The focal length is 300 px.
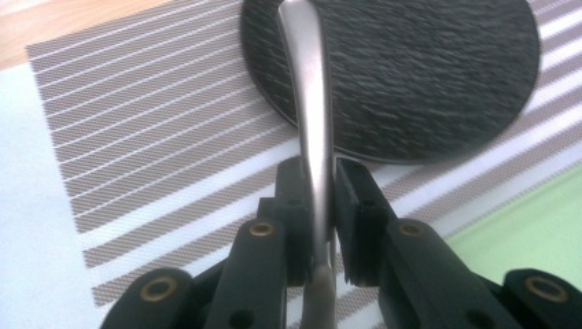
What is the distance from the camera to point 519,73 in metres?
0.199

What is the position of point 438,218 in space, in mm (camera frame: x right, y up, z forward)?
(94, -34, 189)

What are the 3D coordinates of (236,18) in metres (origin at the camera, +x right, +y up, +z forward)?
(-0.043, 0.115, 0.233)

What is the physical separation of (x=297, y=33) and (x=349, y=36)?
134 mm

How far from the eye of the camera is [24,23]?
25.2cm

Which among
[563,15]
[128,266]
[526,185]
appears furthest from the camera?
[563,15]

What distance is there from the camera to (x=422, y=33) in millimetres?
217

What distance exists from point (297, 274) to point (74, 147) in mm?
192

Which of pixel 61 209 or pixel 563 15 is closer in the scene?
pixel 61 209

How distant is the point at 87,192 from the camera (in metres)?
0.189

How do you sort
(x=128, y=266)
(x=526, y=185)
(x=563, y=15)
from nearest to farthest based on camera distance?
(x=128, y=266)
(x=526, y=185)
(x=563, y=15)

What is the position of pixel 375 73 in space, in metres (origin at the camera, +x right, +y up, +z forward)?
(0.058, 0.063, 0.206)

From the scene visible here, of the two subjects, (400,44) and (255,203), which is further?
(400,44)

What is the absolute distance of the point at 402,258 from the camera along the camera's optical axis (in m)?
0.061

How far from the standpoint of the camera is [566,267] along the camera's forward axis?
179 mm

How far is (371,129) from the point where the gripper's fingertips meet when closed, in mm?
89

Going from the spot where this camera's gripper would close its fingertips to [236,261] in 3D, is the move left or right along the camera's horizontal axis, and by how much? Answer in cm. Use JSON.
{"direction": "left", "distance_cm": 2.0}

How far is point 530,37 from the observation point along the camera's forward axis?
0.676 feet

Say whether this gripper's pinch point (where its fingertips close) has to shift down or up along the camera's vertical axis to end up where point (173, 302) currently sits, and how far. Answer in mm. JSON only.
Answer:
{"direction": "down", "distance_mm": 17}

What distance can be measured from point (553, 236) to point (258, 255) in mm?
211

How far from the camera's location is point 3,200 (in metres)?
0.186

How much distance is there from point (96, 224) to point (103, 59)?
12.1 cm

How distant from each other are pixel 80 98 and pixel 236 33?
12.1cm

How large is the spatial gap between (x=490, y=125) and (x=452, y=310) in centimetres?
17.8

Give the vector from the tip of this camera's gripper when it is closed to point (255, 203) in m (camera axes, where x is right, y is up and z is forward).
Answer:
(-0.032, -0.017, 0.075)

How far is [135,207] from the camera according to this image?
7.34 inches
